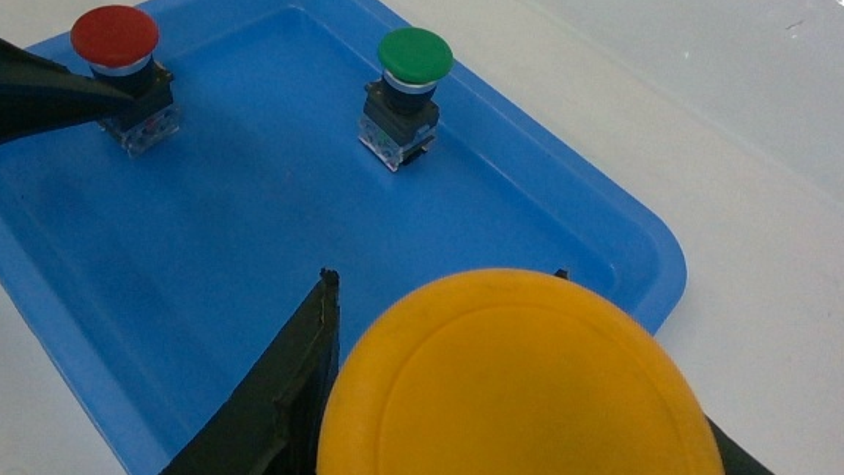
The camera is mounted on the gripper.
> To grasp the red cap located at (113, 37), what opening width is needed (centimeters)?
3.8cm
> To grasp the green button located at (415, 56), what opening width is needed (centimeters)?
3.7cm
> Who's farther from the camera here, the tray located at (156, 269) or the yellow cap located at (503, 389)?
The tray
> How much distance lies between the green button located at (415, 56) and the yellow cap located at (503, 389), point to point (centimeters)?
24.2cm
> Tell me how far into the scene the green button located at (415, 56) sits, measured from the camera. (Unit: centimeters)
29.1cm
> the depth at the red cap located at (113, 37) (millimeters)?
268mm
